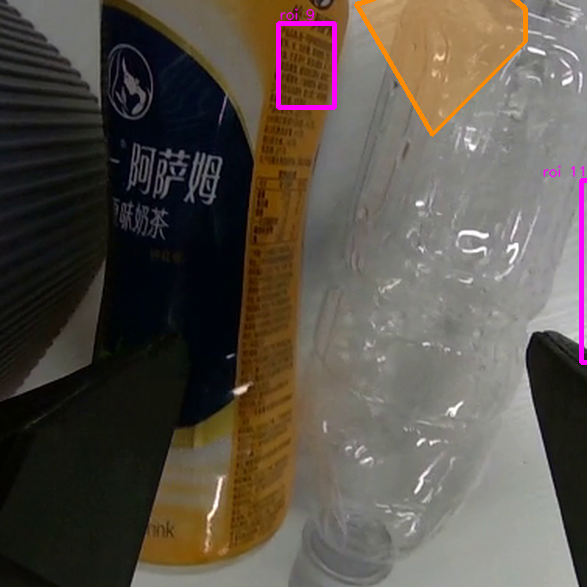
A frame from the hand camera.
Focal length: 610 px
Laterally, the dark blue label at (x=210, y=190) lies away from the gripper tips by 0.03 m to the left.
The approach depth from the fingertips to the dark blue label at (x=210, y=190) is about 0.03 m.
